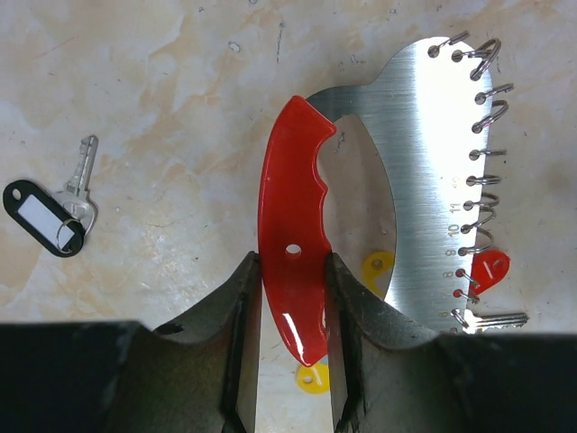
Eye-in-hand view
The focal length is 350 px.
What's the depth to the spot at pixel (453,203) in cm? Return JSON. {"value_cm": 13.6}
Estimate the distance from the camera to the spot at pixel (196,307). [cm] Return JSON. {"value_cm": 9.1}
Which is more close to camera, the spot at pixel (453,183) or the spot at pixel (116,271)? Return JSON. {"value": "spot at pixel (453,183)"}
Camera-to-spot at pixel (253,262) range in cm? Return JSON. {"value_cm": 13.3}
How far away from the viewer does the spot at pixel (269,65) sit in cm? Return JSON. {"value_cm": 17.1}
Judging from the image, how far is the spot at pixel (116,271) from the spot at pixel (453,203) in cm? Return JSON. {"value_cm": 17.1}
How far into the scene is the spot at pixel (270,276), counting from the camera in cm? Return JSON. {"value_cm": 14.3}
